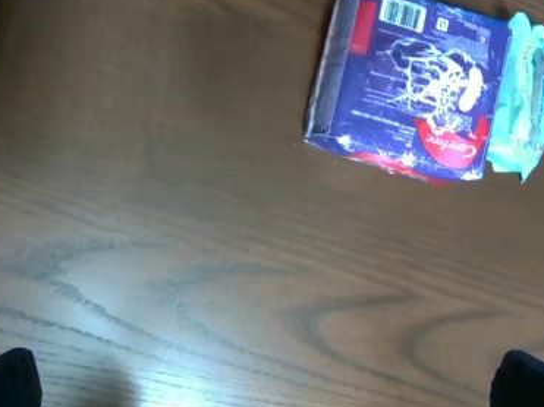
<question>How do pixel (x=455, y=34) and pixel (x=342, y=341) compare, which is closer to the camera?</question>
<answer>pixel (x=455, y=34)</answer>
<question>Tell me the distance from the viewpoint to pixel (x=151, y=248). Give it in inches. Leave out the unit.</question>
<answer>14.3</answer>
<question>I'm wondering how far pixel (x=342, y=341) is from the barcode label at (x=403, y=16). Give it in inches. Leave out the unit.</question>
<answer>10.1</answer>
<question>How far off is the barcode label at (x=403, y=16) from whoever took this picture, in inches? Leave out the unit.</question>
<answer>13.0</answer>
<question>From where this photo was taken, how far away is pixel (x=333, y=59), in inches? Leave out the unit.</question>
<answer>13.7</answer>
